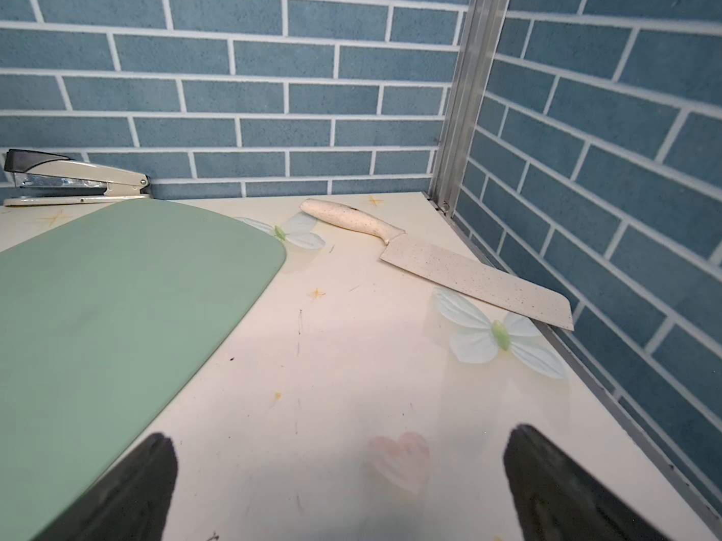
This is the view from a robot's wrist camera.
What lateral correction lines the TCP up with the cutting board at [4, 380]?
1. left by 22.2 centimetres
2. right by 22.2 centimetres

1. left by 22.2 centimetres

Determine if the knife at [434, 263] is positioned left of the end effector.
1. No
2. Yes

1. No

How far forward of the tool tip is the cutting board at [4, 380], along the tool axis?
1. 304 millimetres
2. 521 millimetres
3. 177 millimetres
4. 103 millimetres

4. 103 millimetres

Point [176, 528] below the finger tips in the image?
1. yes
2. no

1. yes

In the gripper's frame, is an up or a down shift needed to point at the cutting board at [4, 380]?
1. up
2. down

2. down

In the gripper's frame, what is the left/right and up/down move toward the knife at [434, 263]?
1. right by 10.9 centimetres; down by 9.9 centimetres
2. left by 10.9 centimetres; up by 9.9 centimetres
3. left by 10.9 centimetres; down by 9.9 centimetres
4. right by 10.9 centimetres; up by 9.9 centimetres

1. right by 10.9 centimetres; down by 9.9 centimetres

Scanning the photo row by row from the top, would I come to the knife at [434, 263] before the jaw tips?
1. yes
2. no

1. yes

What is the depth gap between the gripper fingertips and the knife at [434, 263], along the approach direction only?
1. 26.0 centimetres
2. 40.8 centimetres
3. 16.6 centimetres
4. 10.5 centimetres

1. 26.0 centimetres

